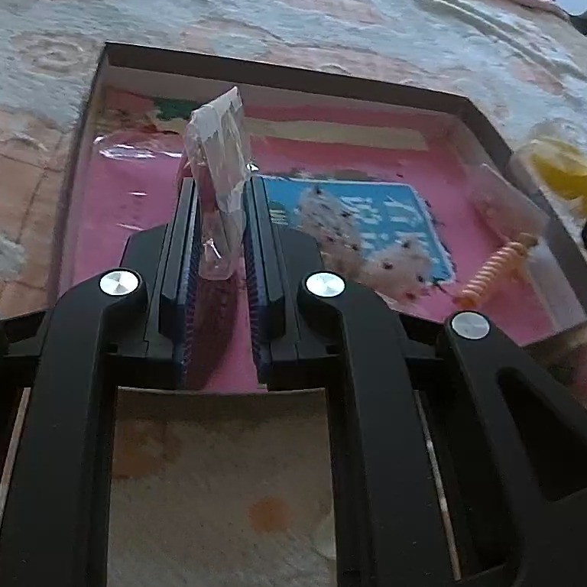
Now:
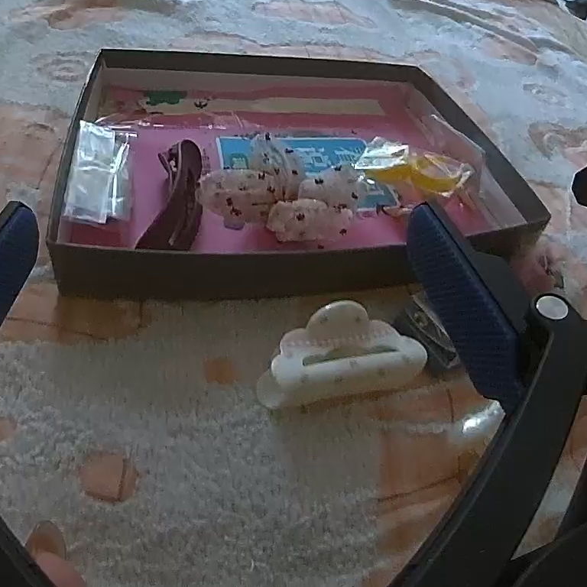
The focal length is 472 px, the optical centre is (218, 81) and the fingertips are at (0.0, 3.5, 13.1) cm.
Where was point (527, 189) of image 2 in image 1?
out of view
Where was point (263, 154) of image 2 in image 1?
[314, 216]
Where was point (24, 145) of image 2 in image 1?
out of view
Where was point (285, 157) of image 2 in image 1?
[340, 222]
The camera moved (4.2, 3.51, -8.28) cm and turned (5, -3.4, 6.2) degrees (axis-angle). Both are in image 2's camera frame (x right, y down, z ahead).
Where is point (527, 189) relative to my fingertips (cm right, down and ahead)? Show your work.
In image 1: out of view, so can't triangulate
Estimated depth ≈ 26.9 cm
Right of the camera ≈ 21.4 cm
Down from the camera ≈ 7.5 cm
Offset = (right, down, depth) - fingertips = (21.4, 7.5, 26.9) - (0.0, 3.5, 13.1) = (21.4, 4.0, 13.8) cm
If I closed now, would that point be between the fingertips? no
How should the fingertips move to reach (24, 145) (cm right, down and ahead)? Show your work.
In image 1: out of view, so can't triangulate
Estimated depth ≈ 32.2 cm
Right of the camera ≈ -14.2 cm
Down from the camera ≈ 4.7 cm
Offset = (right, down, depth) - fingertips = (-14.2, 4.7, 32.2) - (0.0, 3.5, 13.1) = (-14.2, 1.2, 19.1) cm
If I closed now, would that point be between the fingertips? no
